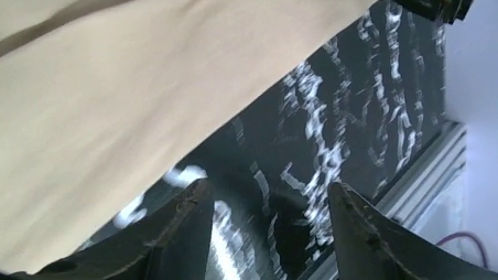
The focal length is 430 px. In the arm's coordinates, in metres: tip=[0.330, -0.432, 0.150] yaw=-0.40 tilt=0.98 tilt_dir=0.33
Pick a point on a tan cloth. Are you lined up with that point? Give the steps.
Tan cloth: pixel (46, 133)
Where the gripper would land if it went straight down: (94, 125)
Error right in the picture ≈ -0.024 m
Error up in the picture ≈ 0.000 m
Picture right, in the arm's axes = (cos(yaw), sin(yaw)) = (cos(-0.40), sin(-0.40)) = (0.921, -0.389)
Picture up, in the arm's axes = (-sin(yaw), cos(yaw)) = (0.389, 0.921)
Move = error right × picture right + error up × picture up = -0.024 × (0.921, -0.389) + 0.000 × (0.389, 0.921) = (-0.022, 0.009) m
New position = tip + move = (0.330, -0.432) + (-0.022, 0.009) = (0.308, -0.423) m
Distance to move = √((-0.022)² + 0.009²) = 0.024 m
Lined up (within 0.02 m)? 0.024 ≥ 0.02, so no
